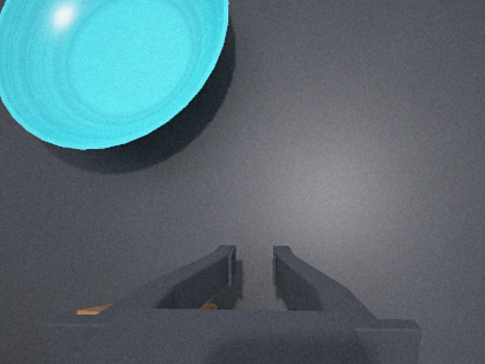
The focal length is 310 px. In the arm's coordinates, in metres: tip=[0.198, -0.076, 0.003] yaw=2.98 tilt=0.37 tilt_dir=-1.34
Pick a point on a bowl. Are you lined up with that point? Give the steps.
Bowl: at (104, 60)
Spot straight below the gripper: (262, 259)
Error right in the image ≈ -0.121 m
Error up in the image ≈ 0.145 m
Image right, in the arm's axes = (cos(yaw), sin(yaw)) = (cos(2.98), sin(2.98)) = (-0.987, 0.161)
Image up, in the arm's axes = (-sin(yaw), cos(yaw)) = (-0.161, -0.987)
Move = error right × image right + error up × image up = -0.121 × (-0.987, 0.161) + 0.145 × (-0.161, -0.987) = (0.096, -0.163) m
Target = tip + move = (0.198, -0.076) + (0.096, -0.163) = (0.294, -0.239) m
Length of the move = √(0.096² + (-0.163)²) = 0.189 m
Lined up (within 0.02 m)? 0.189 ≥ 0.02, so no
